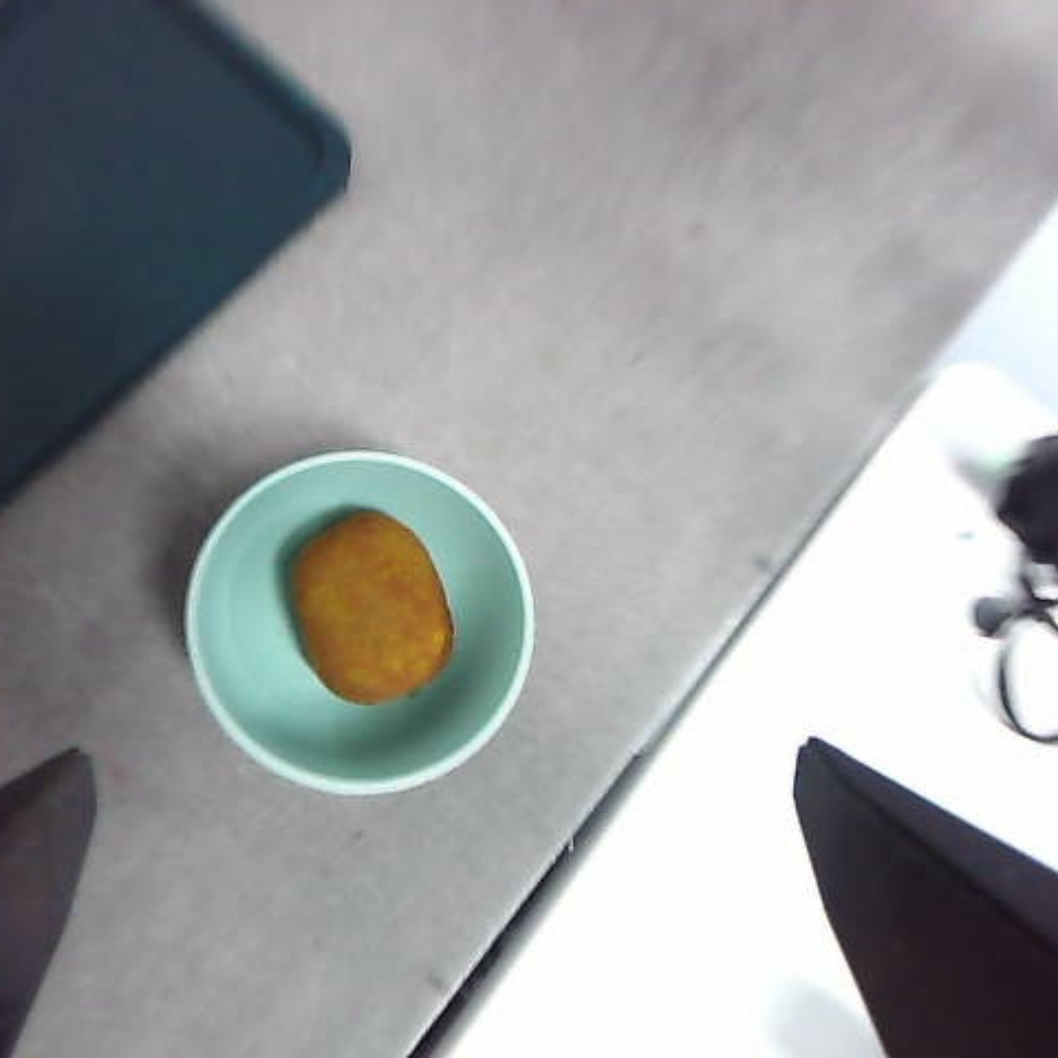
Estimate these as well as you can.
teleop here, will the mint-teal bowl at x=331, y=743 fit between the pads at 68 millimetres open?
No.

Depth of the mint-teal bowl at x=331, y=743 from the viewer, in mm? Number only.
363

